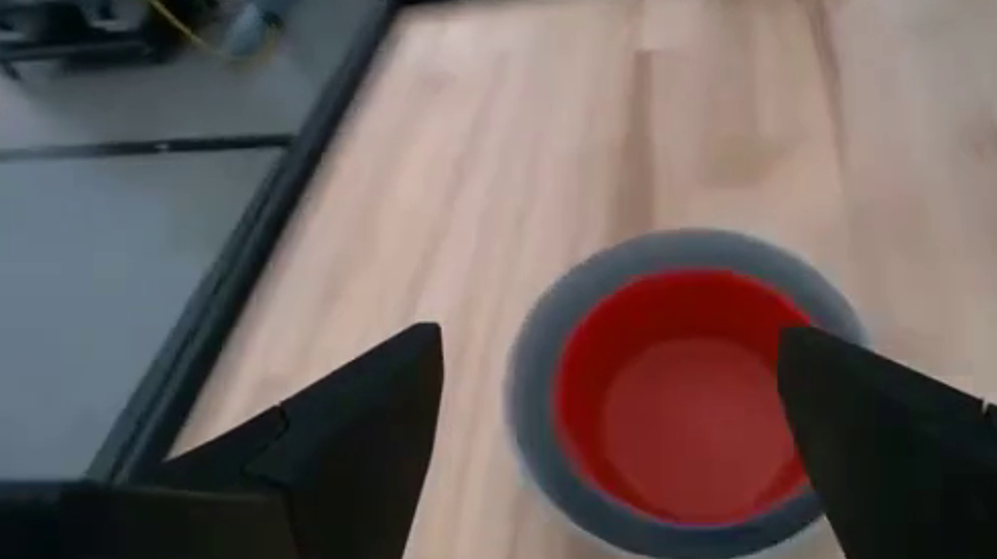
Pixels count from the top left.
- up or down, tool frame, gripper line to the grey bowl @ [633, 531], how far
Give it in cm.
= down: 13.0
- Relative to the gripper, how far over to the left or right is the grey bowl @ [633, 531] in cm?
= right: 1.9
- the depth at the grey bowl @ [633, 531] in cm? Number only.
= 24.7
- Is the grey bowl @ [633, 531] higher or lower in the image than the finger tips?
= lower
